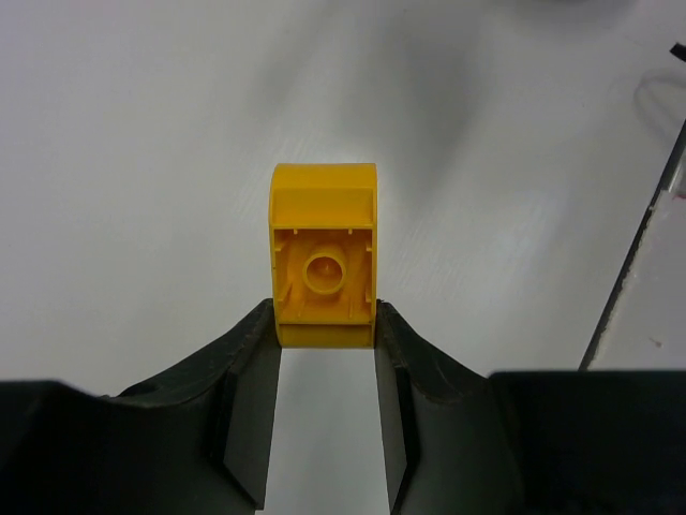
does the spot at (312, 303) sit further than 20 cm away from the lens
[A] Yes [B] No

B

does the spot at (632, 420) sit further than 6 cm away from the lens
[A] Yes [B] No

B

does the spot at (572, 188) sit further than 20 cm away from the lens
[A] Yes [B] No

A

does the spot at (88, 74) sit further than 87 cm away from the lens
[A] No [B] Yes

A

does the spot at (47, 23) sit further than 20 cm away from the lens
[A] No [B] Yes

B

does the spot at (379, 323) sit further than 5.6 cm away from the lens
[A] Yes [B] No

A

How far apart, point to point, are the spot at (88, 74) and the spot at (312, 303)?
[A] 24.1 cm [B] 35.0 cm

B

